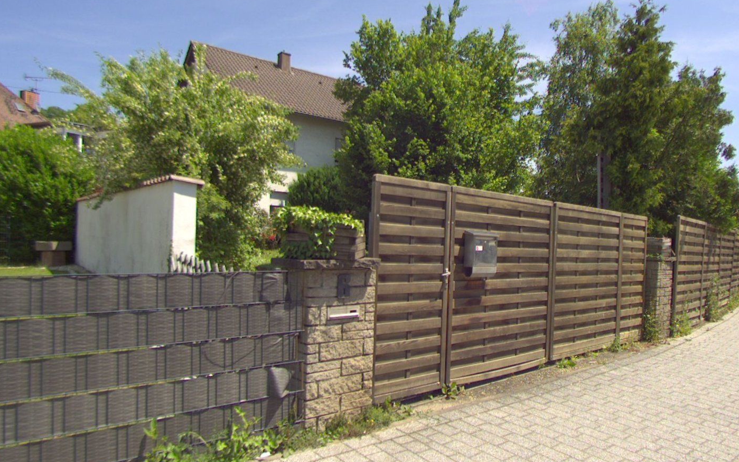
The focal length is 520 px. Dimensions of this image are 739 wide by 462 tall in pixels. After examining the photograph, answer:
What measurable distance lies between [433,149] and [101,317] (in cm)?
1255

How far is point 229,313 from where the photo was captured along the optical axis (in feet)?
10.8

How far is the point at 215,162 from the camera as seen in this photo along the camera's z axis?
9.10 meters

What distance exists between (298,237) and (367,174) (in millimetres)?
11290

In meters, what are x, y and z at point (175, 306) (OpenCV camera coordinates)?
(-1.13, 0.43, 3.13)

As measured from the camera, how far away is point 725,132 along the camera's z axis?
392 inches

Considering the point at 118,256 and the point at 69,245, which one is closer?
the point at 118,256

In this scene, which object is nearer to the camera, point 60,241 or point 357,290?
point 357,290

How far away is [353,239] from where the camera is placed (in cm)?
374

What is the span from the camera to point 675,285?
26.3 feet

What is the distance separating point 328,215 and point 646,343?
580 centimetres

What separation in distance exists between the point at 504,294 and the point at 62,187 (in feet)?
42.9

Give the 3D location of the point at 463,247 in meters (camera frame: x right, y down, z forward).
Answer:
(0.89, 0.15, 4.91)

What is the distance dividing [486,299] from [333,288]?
1990 mm

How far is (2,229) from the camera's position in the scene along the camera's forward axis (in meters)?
14.0

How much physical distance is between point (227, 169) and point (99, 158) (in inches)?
82.7

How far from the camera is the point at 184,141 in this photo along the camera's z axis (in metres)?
8.44

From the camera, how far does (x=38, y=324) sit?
8.90 feet

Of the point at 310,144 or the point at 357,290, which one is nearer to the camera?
the point at 357,290

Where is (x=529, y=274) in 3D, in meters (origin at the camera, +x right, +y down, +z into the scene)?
(1.75, 0.46, 5.62)

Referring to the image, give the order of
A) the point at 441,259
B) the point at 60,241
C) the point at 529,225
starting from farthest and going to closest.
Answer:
the point at 60,241, the point at 529,225, the point at 441,259

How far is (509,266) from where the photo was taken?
5.38 m

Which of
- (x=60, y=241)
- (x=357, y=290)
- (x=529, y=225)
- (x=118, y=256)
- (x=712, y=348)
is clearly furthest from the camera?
(x=60, y=241)
